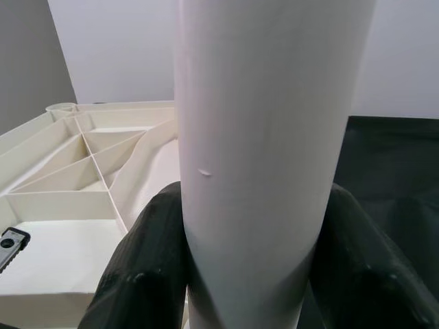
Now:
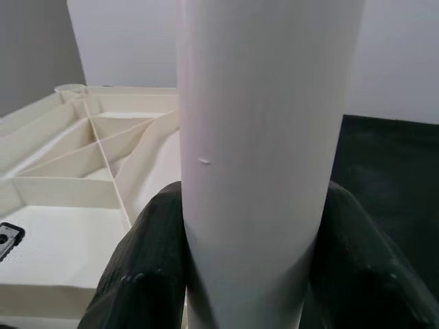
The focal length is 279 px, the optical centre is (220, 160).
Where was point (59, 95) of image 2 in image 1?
[50, 114]
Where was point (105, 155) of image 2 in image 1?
[99, 167]
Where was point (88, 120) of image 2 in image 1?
[81, 136]
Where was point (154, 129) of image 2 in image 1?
[146, 141]
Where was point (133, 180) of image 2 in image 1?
[128, 190]
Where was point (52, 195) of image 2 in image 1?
[48, 209]
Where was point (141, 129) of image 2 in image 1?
[133, 142]
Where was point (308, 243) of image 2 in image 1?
on the gripper
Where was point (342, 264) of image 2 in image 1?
on the gripper
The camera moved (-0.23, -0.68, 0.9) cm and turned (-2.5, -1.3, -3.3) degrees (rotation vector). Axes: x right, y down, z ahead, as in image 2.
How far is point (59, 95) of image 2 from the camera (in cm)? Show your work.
Match in image 1: (50, 114)
Lens distortion: small
With the camera's turn undone = (50, 114) rotated by (2.5, 1.3, 3.3) degrees = (60, 93)
Parallax in y = 93 - 95 = -2 px, too small to triangulate
Depth by eye ≈ 50.5 cm
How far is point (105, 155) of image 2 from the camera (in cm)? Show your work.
Match in image 1: (99, 167)
Lens distortion: small
With the camera's turn undone = (99, 167) rotated by (2.5, 1.3, 3.3) degrees = (107, 148)
Parallax in y = 148 - 155 = -7 px, too small to triangulate
Depth by eye ≈ 32.6 cm
